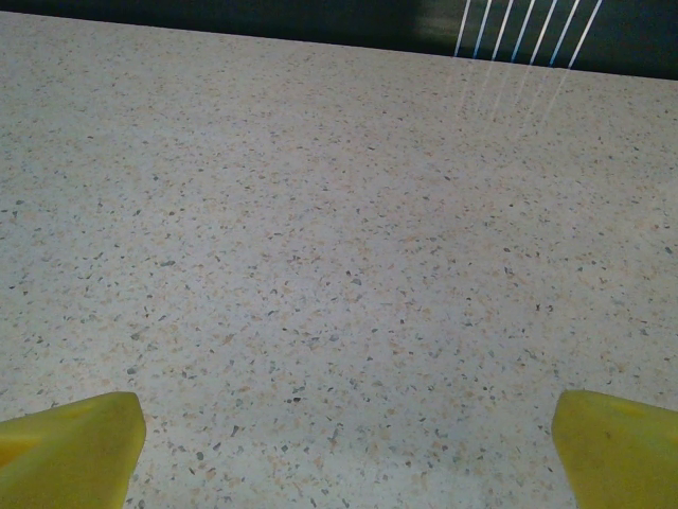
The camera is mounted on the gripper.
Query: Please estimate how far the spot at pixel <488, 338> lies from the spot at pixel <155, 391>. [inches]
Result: ~6.1 inches
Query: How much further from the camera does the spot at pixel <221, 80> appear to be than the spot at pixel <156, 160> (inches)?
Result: ~2.8 inches
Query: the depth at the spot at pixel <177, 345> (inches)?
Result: ~7.6 inches
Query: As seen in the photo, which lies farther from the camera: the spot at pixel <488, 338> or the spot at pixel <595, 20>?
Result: The spot at pixel <595, 20>
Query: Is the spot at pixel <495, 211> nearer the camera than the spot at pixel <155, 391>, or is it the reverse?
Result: The spot at pixel <155, 391>
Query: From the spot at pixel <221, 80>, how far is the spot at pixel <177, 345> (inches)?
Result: ~9.8 inches
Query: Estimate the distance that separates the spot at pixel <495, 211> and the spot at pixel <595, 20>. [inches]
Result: ~10.0 inches
